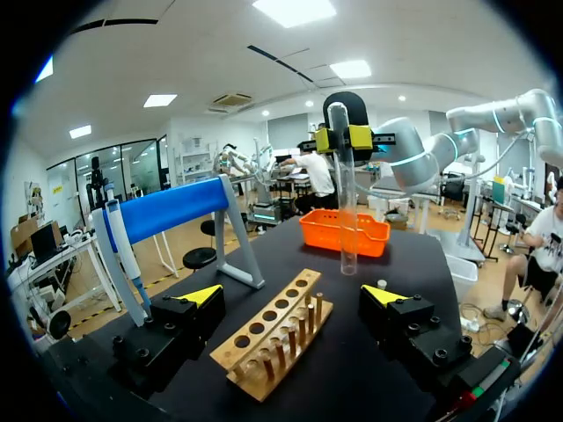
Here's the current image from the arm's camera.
camera depth of the spot at pixel 417,229 (feet) ... 7.7
nearest pick (the spot at pixel 179,118, the spot at pixel 210,73) ... spot at pixel 210,73
the spot at pixel 206,359 distance from lens (feet) ... 0.8
camera-to-spot at pixel 264,226 distance (feet) ... 9.7
the spot at pixel 368,156 range from camera (feet) ... 0.8
dist the spot at pixel 220,69 to the spot at pixel 206,359 (feet) ... 10.7
depth to the spot at pixel 220,69 (feet) ... 6.7
